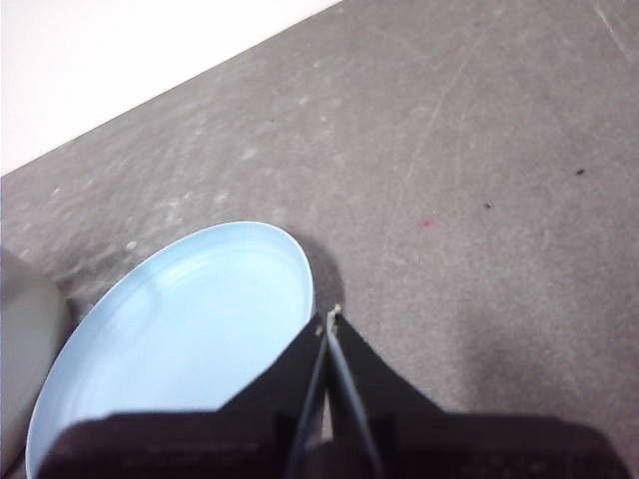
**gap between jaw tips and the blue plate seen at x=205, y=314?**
20.1 cm

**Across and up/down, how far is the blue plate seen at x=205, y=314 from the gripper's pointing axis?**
left by 8.5 cm, down by 9.1 cm

